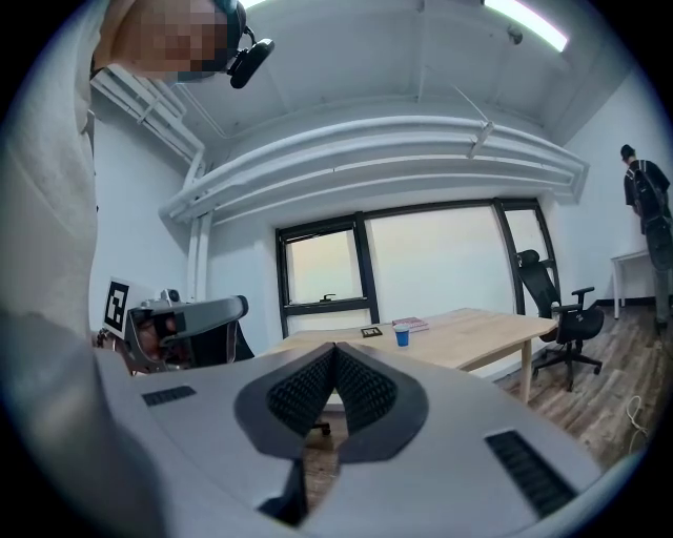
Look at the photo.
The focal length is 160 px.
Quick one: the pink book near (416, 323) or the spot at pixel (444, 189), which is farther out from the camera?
the spot at pixel (444, 189)
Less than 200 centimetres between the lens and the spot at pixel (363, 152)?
yep
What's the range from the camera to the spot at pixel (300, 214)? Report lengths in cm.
about 148.3 centimetres
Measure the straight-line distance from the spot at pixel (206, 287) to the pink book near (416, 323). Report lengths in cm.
about 205.3 centimetres
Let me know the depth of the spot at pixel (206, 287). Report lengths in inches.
about 58.5 inches
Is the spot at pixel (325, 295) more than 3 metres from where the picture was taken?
nope
